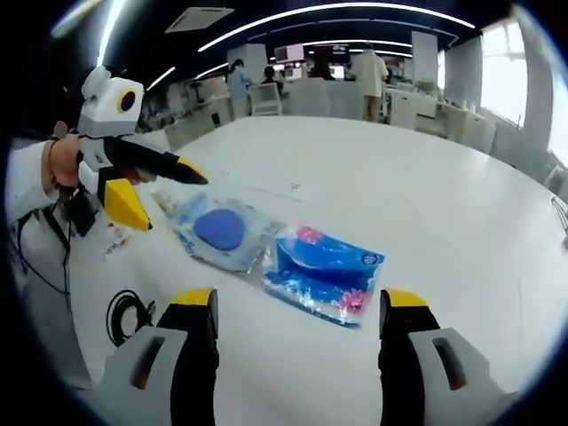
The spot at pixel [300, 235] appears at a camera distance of 0.265 m.
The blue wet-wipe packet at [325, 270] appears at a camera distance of 0.201 m.
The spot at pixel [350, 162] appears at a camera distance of 0.440 m.
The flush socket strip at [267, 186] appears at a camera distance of 0.394 m.
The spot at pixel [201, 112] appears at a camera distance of 4.620 m.
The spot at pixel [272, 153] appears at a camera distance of 0.535 m.
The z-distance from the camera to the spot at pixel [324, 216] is 0.306 m.
